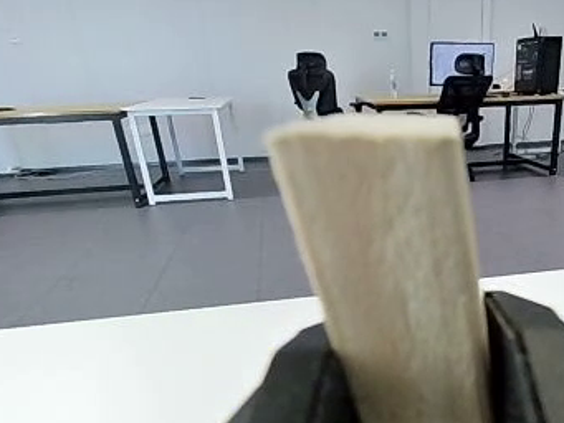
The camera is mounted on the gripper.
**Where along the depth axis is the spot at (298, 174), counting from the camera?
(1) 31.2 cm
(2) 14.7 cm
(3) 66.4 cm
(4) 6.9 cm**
(4) 6.9 cm

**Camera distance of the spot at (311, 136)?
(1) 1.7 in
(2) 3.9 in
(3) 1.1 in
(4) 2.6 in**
(4) 2.6 in

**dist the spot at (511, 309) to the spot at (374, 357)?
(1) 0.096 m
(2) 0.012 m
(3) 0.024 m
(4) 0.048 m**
(3) 0.024 m

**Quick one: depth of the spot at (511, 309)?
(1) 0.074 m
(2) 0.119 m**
(1) 0.074 m

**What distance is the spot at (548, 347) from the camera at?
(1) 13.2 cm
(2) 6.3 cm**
(2) 6.3 cm

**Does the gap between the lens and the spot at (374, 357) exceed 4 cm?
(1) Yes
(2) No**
(1) Yes

